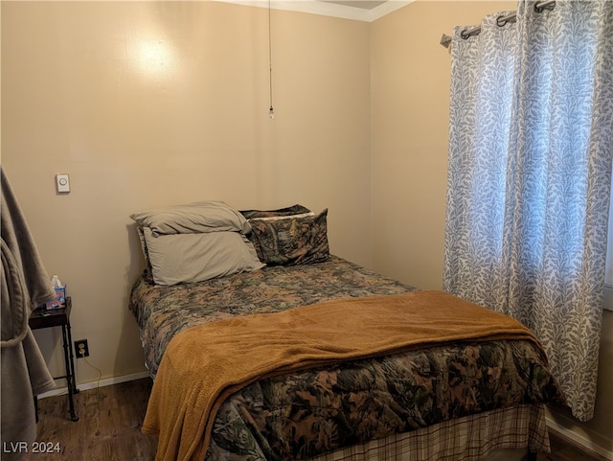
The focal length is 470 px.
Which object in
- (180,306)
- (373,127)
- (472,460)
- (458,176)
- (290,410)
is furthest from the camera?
(373,127)

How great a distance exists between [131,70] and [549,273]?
2603mm

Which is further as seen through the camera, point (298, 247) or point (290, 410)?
point (298, 247)

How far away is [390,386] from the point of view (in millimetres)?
1527

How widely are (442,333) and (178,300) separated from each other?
1246 mm

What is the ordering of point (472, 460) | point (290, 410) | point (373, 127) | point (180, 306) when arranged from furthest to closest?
point (373, 127)
point (180, 306)
point (472, 460)
point (290, 410)

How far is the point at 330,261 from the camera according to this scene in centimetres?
304

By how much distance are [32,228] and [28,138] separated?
20.3 inches

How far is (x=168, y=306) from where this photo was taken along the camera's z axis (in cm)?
220

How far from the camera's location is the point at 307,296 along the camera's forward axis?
7.47 feet

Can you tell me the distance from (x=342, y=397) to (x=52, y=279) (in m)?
2.02

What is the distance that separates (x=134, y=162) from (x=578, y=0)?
8.23 feet

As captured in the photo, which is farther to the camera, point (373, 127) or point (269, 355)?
point (373, 127)

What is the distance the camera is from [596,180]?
6.63 ft

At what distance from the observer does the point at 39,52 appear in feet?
8.66

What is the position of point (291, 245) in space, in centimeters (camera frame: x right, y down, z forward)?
(-9, 10, 294)

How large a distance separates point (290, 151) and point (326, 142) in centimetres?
30

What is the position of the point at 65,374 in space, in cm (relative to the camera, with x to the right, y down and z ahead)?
(-147, 88, 286)

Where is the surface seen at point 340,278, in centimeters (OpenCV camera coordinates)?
(19, 27, 262)

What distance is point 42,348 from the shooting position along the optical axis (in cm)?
279

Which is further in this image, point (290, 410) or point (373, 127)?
point (373, 127)

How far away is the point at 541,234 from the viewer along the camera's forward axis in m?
2.33

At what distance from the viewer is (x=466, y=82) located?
267 cm
